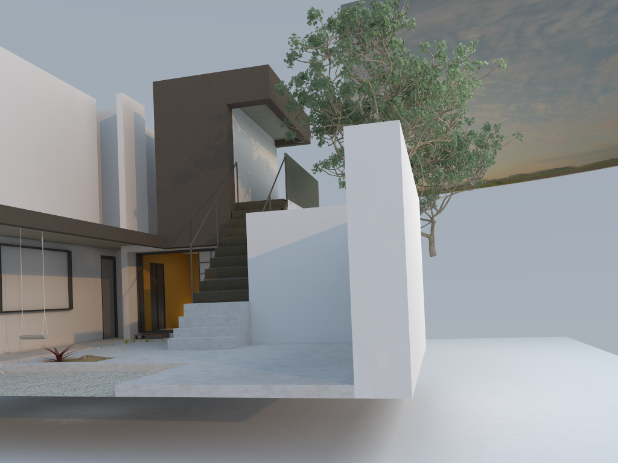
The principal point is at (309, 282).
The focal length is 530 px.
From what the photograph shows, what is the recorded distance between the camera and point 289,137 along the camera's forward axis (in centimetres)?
1182

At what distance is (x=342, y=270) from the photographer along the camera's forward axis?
343 inches

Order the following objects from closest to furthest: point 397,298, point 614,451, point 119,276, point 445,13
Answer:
point 397,298 < point 614,451 < point 119,276 < point 445,13

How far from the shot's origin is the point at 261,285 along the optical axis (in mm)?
9041

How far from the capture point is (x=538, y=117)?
19.7m

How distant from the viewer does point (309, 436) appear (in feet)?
19.2

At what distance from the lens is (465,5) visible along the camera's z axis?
21.3m

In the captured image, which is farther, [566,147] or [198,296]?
[566,147]

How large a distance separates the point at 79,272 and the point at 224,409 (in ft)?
20.9

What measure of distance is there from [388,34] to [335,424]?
6124 millimetres

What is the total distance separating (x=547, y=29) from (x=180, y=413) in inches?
768

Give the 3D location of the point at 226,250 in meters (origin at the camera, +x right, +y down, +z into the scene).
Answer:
(-1.62, -0.62, 10.46)

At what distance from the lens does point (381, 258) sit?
179 inches

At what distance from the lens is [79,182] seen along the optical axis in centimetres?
1213

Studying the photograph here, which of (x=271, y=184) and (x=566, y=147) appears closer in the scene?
(x=271, y=184)

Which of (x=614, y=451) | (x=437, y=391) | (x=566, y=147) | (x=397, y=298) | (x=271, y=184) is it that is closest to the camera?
(x=397, y=298)

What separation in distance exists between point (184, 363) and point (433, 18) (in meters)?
20.4

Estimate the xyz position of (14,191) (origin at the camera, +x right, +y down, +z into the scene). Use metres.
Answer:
(-5.67, -1.74, 10.26)

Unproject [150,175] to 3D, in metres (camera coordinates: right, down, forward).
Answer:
(-4.51, -3.03, 15.18)

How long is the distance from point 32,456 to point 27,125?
768 centimetres

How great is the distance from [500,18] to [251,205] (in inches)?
590

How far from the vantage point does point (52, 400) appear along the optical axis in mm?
8737

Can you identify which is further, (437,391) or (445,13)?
(445,13)
